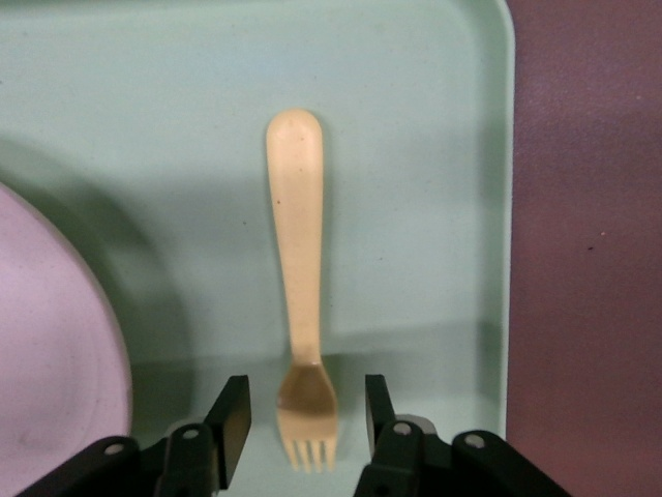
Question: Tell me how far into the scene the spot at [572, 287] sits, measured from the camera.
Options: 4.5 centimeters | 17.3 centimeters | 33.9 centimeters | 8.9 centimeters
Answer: 17.3 centimeters

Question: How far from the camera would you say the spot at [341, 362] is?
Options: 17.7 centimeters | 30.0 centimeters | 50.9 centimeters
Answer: 17.7 centimeters

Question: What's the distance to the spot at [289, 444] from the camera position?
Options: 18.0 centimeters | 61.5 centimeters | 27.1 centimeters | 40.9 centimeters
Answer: 18.0 centimeters

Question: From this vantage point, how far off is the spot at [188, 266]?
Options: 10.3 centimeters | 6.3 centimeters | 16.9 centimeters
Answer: 16.9 centimeters

